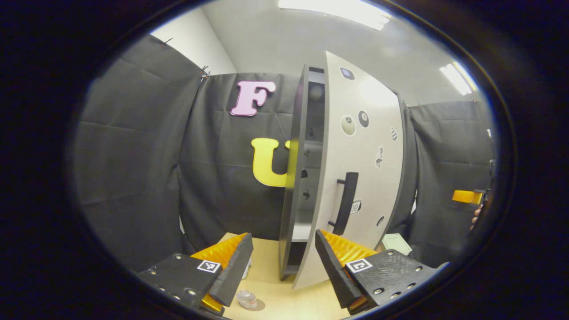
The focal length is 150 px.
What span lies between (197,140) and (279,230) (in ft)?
2.982

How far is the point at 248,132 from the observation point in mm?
887

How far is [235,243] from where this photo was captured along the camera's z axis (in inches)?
4.40

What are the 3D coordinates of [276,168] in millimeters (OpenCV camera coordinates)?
(-44, 34, 878)

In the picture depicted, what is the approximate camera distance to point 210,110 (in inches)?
34.36

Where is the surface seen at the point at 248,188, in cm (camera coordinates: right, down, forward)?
(-22.2, 17.8, 86.7)

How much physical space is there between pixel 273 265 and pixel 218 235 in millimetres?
493

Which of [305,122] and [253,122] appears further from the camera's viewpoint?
[253,122]

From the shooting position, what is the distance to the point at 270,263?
2.014ft

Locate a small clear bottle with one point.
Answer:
(247, 299)

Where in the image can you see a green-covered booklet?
[395, 242]

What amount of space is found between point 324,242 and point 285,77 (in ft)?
3.849

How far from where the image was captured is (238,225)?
33.97 inches

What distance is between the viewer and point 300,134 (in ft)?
1.258

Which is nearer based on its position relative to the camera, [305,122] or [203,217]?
[305,122]

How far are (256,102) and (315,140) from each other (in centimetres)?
54.6

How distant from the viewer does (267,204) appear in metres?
0.867

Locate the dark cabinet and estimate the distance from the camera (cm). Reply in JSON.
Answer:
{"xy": [297, 178], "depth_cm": 38.9}

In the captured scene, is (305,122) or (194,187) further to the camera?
(194,187)

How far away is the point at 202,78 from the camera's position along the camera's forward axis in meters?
0.883

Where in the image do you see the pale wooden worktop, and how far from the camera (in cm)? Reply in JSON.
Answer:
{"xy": [271, 262], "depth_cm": 62.6}
